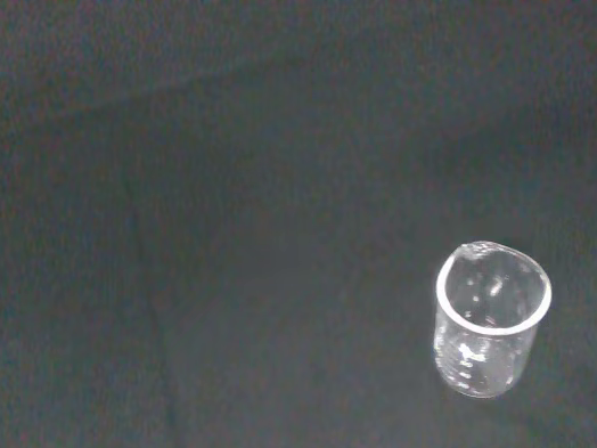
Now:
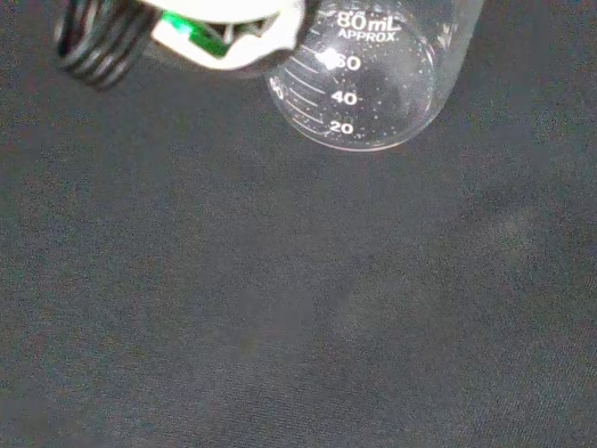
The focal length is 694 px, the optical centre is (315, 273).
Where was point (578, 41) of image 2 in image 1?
[576, 297]
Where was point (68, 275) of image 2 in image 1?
[250, 416]
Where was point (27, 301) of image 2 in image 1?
[226, 429]
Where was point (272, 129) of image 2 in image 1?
[377, 337]
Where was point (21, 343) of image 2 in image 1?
out of view
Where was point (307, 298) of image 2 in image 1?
[389, 445]
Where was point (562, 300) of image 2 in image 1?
out of view
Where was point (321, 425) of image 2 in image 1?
out of view
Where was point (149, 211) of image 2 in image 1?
[299, 381]
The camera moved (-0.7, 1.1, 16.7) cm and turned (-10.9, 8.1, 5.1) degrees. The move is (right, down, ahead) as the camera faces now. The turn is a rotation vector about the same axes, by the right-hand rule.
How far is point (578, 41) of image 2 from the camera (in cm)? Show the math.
In image 1: (576, 297)
Lens distortion: small
Without the rotation = (576, 297) rotated by (10.9, -8.1, -5.1) degrees = (467, 147)
Disparity in x = 467 - 578 = -111 px
Pixels from centre = 467 - 315 = 152 px
Depth = (focal length * move right - pixels from centre * move ahead) / disparity = (694 * (-0.7) - 152 * 16.7) / (-111) = (-485.8 - 2538.4) / (-111) = -3024.2 / (-111) = 27.2 cm
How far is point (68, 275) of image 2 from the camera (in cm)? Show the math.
In image 1: (250, 416)
Lens distortion: small
Without the rotation = (250, 416) rotated by (10.9, -8.1, -5.1) degrees = (159, 293)
Disparity in x = 159 - 68 = 91 px
Pixels from centre = 159 - 315 = -156 px
Depth = (focal length * move right - pixels from centre * move ahead) / disparity = (694 * (-0.7) - (-156) * 16.7) / 91 = (-485.8 - (-2605.2)) / 91 = 2119.4 / 91 = 23.3 cm
